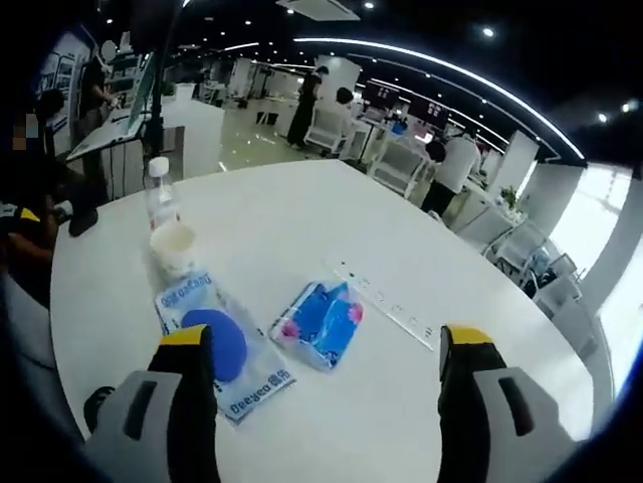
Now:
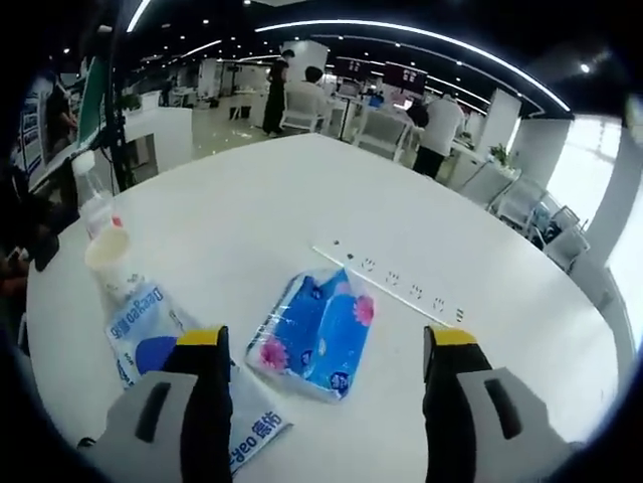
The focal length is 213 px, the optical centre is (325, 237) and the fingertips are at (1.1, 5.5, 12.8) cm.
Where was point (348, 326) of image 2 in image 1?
[343, 322]
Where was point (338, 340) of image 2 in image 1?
[334, 330]
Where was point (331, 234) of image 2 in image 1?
[340, 256]
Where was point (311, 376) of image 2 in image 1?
[316, 345]
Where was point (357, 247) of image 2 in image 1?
[359, 267]
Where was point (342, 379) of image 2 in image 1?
[333, 356]
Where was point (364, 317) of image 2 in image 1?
[355, 318]
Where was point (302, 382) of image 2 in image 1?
[309, 350]
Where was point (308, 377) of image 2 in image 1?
[315, 345]
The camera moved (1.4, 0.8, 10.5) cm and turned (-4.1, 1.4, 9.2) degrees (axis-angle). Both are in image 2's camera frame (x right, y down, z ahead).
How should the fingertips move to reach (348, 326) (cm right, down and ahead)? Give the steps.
In image 1: (343, 322)
Lens distortion: too large to triangulate
Depth by eye ≈ 20.7 cm
Right of the camera ≈ 2.4 cm
Down from the camera ≈ 9.3 cm
Offset = (right, down, depth) - fingertips = (2.4, 9.3, 20.7) - (1.1, 5.5, 12.8) = (1.3, 3.8, 7.9) cm
Would the fingertips close on that exact spot? no
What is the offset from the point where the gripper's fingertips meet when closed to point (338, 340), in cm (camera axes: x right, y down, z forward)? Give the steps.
In image 1: (334, 330)
Lens distortion: small
With the camera's turn undone = (334, 330) rotated by (4.1, -1.4, -9.2) degrees = (342, 310)
Disparity in y = 310 - 340 = -30 px
Pixels from centre = 310 - 237 = 73 px
Depth = (focal length × move down - pixels from centre × move ahead) / disparity = (213 × 0.8 - 73 × 10.5) / (-30) = (170.4 - 766.5) / (-30) = -596.1 / (-30) = 19.9 cm
Right of the camera ≈ 1.3 cm
Down from the camera ≈ 10.6 cm
Offset = (right, down, depth) - fingertips = (1.3, 10.6, 19.9) - (1.1, 5.5, 12.8) = (0.2, 5.1, 7.1) cm
Would the fingertips close on that exact spot? no
